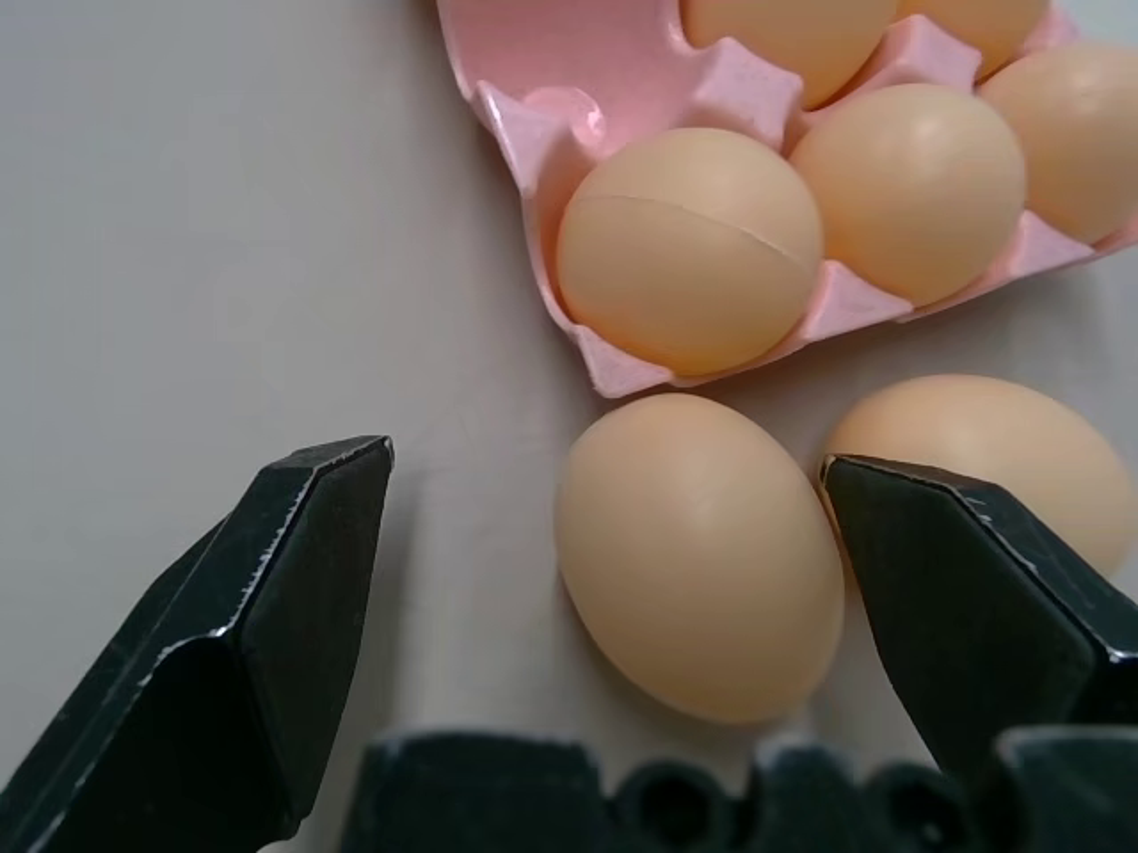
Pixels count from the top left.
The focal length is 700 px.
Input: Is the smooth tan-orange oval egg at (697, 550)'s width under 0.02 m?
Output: no
